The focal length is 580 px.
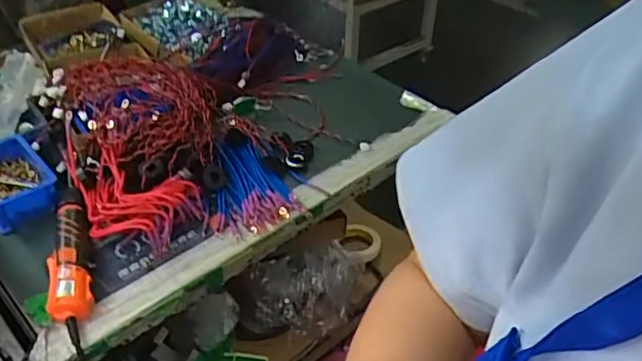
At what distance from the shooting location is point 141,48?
1142 mm

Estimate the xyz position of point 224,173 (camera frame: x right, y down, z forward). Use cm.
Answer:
(-14.7, -1.1, 89.2)

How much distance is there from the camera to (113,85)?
0.97 metres

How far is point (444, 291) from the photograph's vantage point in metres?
0.32

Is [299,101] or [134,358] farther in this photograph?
[299,101]

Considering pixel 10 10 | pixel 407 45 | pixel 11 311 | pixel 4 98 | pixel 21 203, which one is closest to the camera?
pixel 11 311

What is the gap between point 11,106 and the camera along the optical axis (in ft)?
3.15

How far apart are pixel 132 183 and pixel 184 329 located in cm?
32.8

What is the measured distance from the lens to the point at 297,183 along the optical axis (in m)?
0.94

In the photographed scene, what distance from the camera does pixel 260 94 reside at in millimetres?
1116

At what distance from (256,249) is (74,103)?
1.333 ft

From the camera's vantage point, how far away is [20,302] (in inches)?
28.67

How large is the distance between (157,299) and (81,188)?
0.23m

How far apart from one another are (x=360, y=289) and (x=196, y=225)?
49.4cm

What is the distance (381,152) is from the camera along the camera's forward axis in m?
0.99

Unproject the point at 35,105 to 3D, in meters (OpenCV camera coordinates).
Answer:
(-0.478, -0.125, 0.980)

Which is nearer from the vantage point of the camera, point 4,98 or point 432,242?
point 432,242

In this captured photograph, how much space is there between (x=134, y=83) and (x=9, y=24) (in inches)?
34.06

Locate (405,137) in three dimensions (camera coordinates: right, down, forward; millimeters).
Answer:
(151, -77, 1033)

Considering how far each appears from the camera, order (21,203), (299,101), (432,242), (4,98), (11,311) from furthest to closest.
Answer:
(299,101)
(4,98)
(21,203)
(11,311)
(432,242)

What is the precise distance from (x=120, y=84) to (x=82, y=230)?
29.0cm

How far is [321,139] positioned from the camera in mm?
1008

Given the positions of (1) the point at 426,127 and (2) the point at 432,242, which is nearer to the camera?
(2) the point at 432,242
